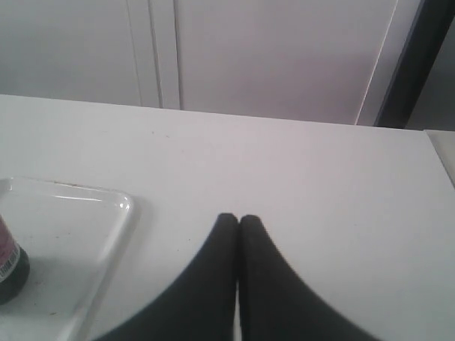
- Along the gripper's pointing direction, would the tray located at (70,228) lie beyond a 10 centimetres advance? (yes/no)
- Yes.
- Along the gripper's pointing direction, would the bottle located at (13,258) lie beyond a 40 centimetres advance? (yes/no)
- No.
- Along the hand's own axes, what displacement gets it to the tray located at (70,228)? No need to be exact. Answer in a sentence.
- The fingertips will meet the tray located at (70,228) after a gripper-frame move of 20 centimetres left, 18 centimetres down and 28 centimetres forward.
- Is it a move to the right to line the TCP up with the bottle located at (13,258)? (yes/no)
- No.
